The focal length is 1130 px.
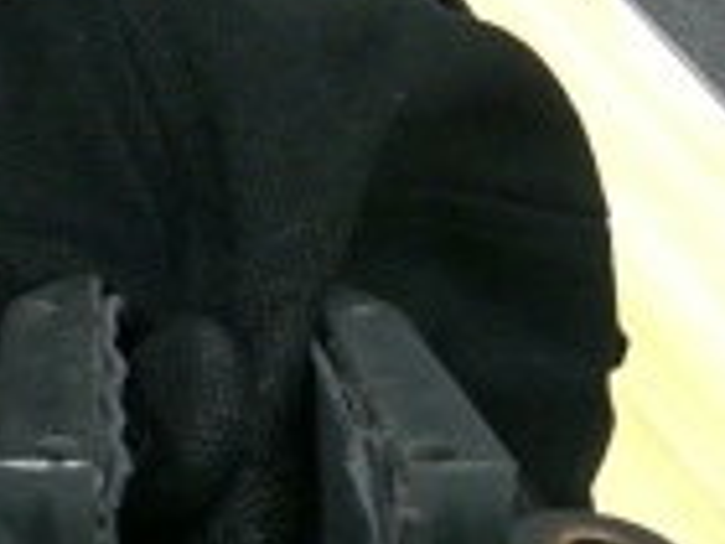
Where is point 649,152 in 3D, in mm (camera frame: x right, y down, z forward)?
(111, -48, 494)

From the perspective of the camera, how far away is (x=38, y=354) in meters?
0.089

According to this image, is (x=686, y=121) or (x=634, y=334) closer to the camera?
(x=634, y=334)

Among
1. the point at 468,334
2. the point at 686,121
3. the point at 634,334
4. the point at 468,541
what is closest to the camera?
the point at 468,541

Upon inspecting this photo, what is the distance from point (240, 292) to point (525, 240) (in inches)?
3.01

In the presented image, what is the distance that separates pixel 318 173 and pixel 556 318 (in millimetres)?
75

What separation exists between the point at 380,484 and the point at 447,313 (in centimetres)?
8.5

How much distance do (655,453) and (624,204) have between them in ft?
0.336

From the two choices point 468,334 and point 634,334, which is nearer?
point 468,334

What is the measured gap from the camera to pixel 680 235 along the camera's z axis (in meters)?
0.478

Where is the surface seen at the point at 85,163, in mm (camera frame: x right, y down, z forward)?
(-30, -12, 119)

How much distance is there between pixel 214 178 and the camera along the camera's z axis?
4.36 inches

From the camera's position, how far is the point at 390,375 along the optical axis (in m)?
0.090

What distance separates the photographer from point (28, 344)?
0.295 feet

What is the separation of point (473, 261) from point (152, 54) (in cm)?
6.1

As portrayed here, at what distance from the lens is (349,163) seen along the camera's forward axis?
112 millimetres

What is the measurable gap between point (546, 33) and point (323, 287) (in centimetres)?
42.8

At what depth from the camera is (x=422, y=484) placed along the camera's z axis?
77 mm

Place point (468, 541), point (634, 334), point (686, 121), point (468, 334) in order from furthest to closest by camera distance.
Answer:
1. point (686, 121)
2. point (634, 334)
3. point (468, 334)
4. point (468, 541)

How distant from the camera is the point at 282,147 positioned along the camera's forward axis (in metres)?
0.111

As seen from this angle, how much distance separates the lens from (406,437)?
0.263 ft

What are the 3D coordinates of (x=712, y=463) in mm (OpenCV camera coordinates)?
(119, 68, 434)
